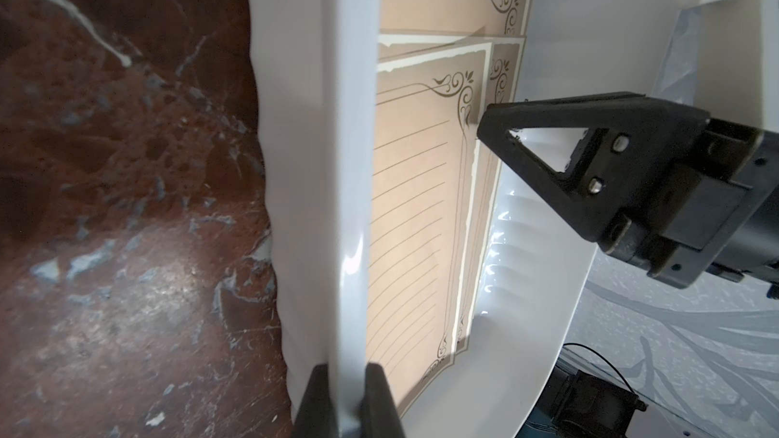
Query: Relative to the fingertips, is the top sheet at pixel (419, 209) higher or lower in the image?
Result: The top sheet at pixel (419, 209) is higher in the image.
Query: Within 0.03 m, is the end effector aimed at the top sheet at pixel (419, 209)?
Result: No.
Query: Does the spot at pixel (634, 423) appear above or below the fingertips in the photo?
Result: The spot at pixel (634, 423) appears below the fingertips in the photo.
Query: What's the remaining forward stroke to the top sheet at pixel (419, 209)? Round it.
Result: 10 cm from the fingertips.
